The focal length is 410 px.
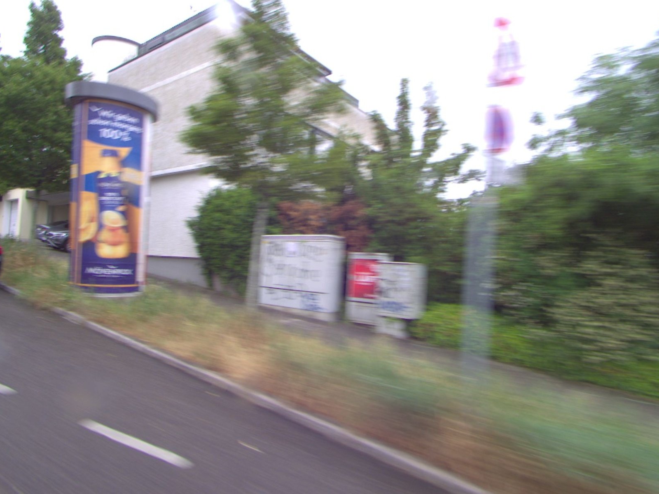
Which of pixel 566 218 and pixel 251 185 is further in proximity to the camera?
pixel 566 218

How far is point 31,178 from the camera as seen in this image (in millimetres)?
10752

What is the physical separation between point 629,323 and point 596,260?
3.28 ft

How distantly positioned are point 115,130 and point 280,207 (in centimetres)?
404

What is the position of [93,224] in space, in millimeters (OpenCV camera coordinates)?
(-4388, -404, 7566)

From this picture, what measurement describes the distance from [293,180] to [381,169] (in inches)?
185

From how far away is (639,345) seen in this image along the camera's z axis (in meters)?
5.90

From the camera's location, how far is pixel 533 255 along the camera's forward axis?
23.5 ft

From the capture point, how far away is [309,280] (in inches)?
348

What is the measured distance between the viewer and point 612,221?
6.93 meters

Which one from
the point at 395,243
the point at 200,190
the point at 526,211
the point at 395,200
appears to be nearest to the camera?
the point at 526,211

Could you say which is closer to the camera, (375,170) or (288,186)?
(288,186)

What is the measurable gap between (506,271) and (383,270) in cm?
219

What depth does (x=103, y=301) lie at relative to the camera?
655 centimetres

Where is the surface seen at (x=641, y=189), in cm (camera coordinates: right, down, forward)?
(402, -70, 525)

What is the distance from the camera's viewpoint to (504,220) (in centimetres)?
773

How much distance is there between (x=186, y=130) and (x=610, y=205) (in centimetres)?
689

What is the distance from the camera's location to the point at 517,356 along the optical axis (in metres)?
6.59

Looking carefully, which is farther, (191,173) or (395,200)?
(191,173)

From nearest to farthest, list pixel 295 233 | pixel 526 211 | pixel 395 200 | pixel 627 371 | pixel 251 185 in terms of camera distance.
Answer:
pixel 251 185 → pixel 627 371 → pixel 526 211 → pixel 395 200 → pixel 295 233

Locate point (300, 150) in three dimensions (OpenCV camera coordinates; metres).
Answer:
(-0.39, -1.23, 5.45)

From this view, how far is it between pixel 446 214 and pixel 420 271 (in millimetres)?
2250

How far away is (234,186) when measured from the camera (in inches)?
248
